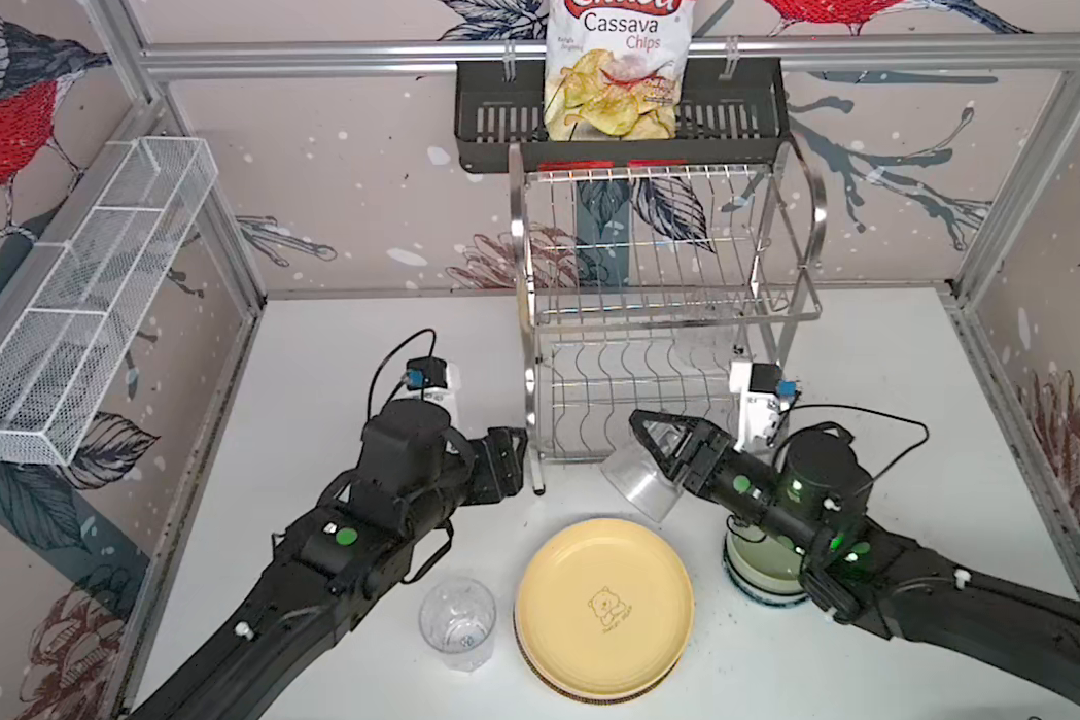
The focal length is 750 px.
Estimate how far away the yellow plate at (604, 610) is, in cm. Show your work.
Opposite edges: (512, 610), (695, 610)
True size ≈ 20.8 cm
Apparent size = 695 − 512 = 183 px
Distance from the camera = focal length × true size / apparent size = 750 × 20.8 / 183 = 85.2 cm
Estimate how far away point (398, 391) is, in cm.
68.6
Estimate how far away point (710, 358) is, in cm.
108.0
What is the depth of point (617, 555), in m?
0.894
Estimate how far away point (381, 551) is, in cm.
55.9
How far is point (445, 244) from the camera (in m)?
1.220
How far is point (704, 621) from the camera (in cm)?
88.6
